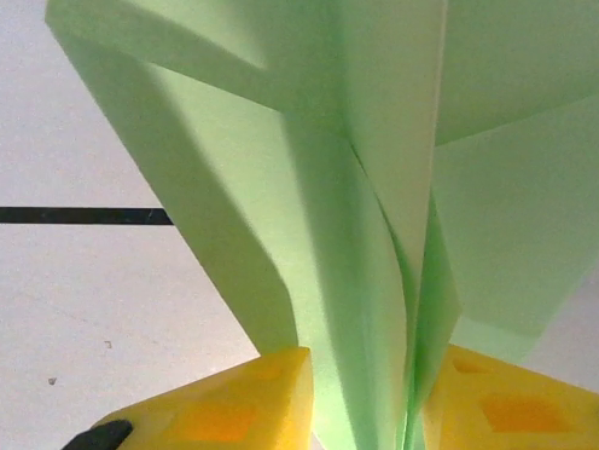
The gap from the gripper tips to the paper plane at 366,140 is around 4.5 cm.
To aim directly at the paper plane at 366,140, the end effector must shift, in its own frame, up.
